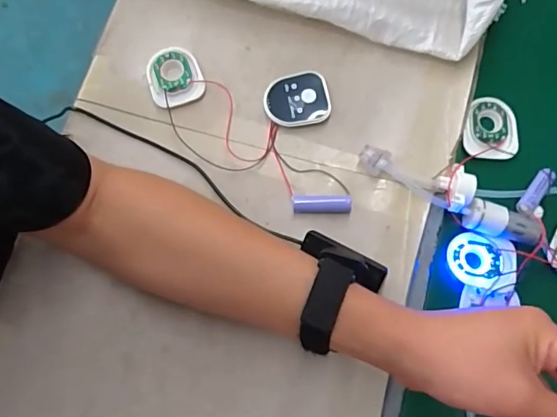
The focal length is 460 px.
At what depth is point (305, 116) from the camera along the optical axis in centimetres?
41.1

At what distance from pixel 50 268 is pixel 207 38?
0.826 feet

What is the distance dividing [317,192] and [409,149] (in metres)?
0.09

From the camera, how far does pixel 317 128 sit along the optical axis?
42.0cm

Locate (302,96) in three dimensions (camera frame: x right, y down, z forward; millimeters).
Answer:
(22, -100, 415)

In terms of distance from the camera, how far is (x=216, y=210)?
34.0cm

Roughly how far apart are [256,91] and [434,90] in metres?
0.16

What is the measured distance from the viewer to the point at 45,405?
377mm

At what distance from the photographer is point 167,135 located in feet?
1.38

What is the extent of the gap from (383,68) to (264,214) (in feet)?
0.60

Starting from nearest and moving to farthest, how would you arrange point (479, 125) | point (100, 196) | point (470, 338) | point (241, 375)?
point (470, 338) < point (100, 196) < point (241, 375) < point (479, 125)

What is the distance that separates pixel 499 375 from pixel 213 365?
215 mm

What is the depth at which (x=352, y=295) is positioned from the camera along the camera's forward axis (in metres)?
0.30

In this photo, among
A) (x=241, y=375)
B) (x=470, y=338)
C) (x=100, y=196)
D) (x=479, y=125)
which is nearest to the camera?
(x=470, y=338)

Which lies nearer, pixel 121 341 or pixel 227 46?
pixel 121 341

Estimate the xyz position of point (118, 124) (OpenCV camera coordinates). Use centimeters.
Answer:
(-14.6, -7.6, 42.2)

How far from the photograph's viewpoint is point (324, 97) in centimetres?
41.6

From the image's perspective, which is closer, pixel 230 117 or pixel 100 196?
pixel 100 196

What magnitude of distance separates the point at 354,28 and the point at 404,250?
0.662 feet

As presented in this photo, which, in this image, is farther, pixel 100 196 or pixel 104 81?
pixel 104 81

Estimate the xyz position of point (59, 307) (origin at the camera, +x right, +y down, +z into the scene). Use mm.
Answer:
(-183, 83, 389)

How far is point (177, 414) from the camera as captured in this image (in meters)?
0.38

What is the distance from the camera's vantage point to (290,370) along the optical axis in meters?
0.38
